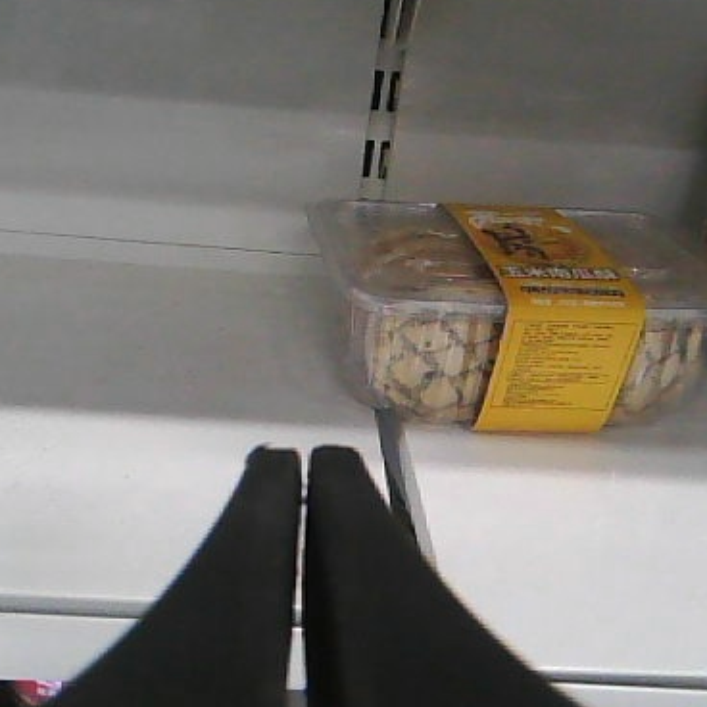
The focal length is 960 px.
Given the gripper's current pointing direction, how far ahead of the fingertips is the yellow label, in cm?
=> About 33.9 centimetres.
Right or left: which way to slide the gripper toward the yellow label?
=> Right.
